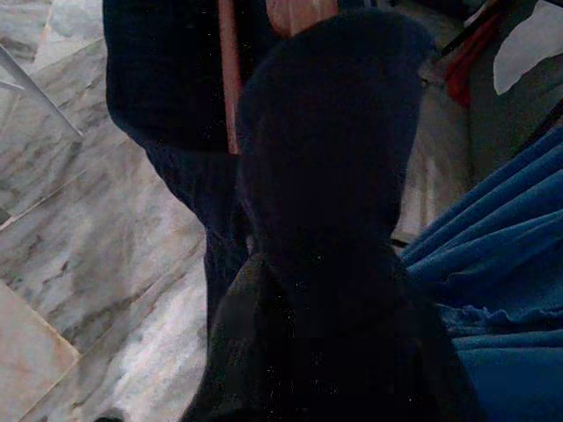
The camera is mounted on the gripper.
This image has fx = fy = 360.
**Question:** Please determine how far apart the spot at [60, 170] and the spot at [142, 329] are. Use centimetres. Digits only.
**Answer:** 41.6

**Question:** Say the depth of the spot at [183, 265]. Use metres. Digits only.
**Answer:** 0.784

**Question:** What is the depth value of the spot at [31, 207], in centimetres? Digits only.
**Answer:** 77.1

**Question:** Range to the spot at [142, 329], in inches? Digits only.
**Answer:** 28.0

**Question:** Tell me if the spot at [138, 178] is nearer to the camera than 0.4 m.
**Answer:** No

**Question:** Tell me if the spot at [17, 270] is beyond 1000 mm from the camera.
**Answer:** No

